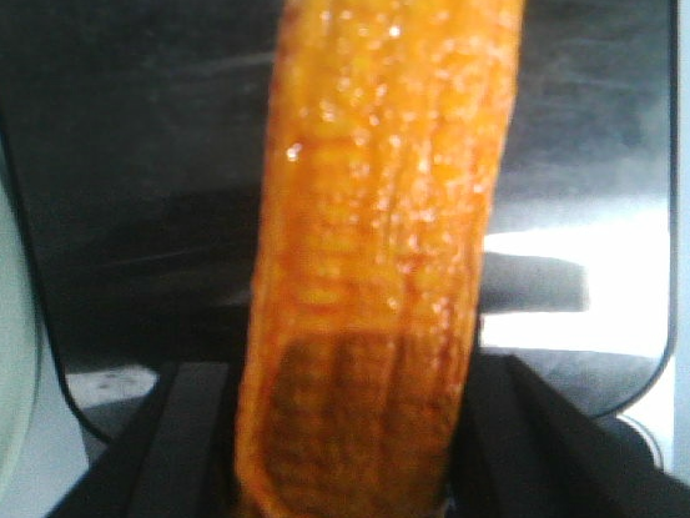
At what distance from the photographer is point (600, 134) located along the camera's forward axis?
124 mm

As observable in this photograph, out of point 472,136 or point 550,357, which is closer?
point 472,136

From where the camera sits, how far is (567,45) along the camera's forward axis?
0.393ft

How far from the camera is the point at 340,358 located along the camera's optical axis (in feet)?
0.30

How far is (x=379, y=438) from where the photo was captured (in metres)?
0.10

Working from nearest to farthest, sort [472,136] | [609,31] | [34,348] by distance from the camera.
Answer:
[472,136]
[609,31]
[34,348]

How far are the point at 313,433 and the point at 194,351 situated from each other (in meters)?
0.05

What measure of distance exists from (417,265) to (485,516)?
36 millimetres

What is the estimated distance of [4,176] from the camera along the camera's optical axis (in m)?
0.14

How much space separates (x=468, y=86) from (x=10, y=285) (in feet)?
0.44

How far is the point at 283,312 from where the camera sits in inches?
3.70

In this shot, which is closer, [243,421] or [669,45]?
[243,421]

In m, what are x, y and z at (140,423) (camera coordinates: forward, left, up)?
(0.093, 0.031, -0.025)

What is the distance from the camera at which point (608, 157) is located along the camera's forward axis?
0.12 meters

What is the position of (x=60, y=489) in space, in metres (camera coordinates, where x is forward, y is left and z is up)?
(0.178, 0.082, -0.066)

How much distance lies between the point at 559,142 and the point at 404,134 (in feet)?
0.17

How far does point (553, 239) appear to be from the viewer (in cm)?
12.9

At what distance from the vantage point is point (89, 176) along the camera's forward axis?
5.05 inches

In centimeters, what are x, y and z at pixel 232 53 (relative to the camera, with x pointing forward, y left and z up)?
(12.1, 2.2, 4.1)

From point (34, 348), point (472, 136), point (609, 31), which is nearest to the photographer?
point (472, 136)

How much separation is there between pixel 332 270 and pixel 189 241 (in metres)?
0.05

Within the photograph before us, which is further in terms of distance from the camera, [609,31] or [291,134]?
[609,31]

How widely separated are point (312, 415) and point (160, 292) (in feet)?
0.18
